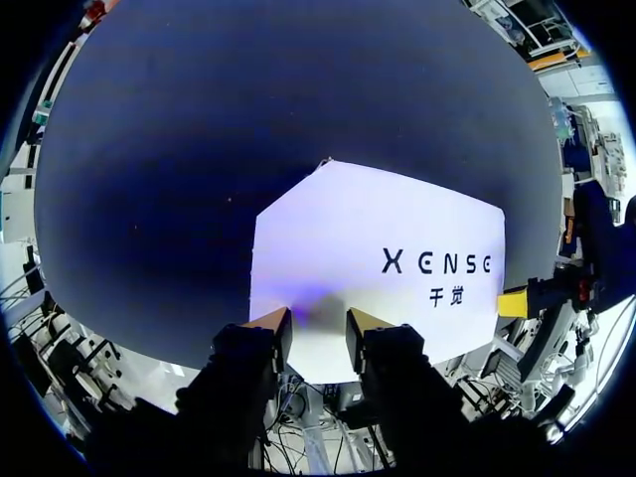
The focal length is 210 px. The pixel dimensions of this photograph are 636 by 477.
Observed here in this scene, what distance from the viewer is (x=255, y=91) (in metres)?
0.141

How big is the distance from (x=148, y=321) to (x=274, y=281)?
0.176 metres

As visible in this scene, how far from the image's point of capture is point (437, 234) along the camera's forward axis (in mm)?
123

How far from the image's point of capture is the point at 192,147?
140 mm

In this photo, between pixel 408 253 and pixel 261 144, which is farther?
pixel 261 144

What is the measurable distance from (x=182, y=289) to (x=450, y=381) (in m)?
2.288

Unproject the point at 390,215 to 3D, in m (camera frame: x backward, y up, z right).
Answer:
(-0.114, 0.010, 0.040)

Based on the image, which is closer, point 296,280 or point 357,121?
point 296,280

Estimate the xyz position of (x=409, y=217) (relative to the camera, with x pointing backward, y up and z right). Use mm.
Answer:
(-117, 10, 54)

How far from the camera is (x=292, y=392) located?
0.862 metres

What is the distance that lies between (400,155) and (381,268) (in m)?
0.112

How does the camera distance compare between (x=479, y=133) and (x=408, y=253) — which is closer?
(x=408, y=253)

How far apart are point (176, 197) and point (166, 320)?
4.79 inches

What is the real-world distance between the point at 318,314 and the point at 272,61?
20.5 centimetres

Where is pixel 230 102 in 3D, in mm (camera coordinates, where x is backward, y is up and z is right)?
(-139, 109, -75)

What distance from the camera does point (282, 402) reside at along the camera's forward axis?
0.793 meters

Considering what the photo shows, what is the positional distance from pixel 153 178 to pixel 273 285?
0.480 feet

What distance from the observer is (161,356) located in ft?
0.516

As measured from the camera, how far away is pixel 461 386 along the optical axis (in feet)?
4.324

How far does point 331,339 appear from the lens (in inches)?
4.14

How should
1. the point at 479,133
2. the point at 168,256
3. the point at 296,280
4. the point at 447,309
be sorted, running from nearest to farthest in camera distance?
the point at 296,280
the point at 447,309
the point at 168,256
the point at 479,133

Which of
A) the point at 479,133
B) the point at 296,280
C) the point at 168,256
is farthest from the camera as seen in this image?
the point at 479,133

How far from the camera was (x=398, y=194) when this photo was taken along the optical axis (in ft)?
0.380
